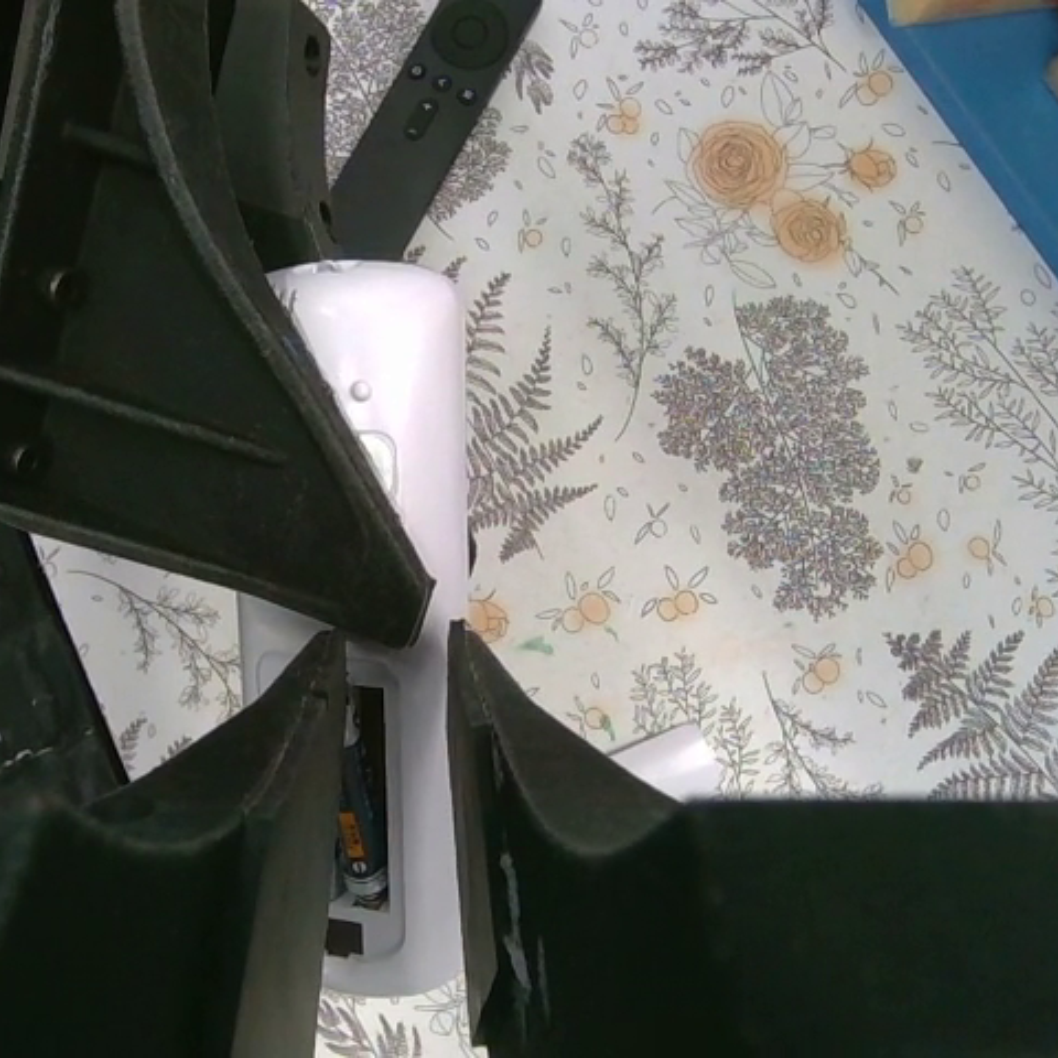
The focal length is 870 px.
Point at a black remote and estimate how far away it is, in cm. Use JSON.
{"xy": [455, 67], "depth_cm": 35.9}
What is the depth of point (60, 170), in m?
0.131
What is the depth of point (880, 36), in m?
0.367
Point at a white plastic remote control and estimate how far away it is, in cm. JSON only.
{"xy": [382, 325], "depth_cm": 14.6}
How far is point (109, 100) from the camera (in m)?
0.132
